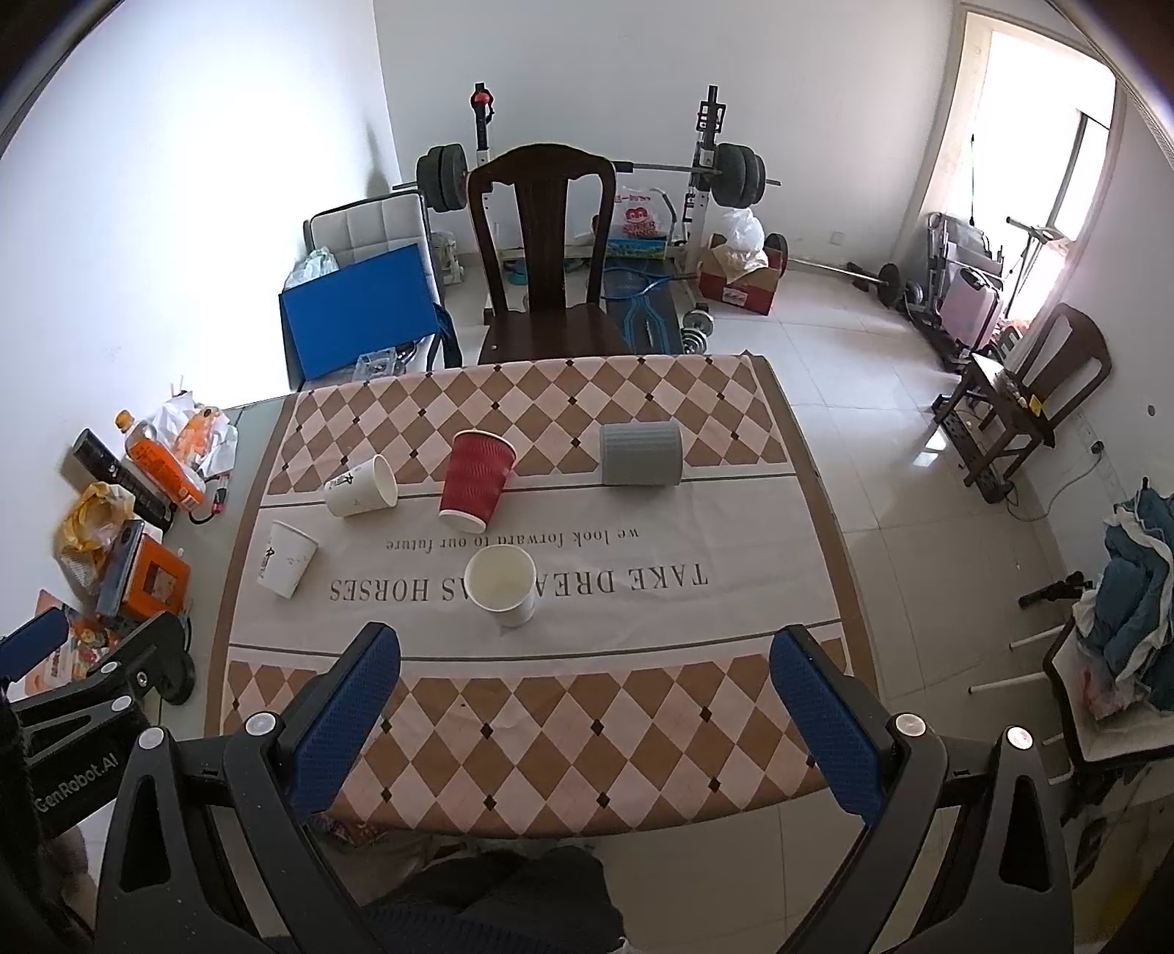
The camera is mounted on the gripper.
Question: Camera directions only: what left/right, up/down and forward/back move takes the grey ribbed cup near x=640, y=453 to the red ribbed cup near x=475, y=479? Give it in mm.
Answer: left: 204 millimeters; down: 32 millimeters; back: 13 millimeters

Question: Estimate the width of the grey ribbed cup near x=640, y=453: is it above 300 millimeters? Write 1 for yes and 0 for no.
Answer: 0

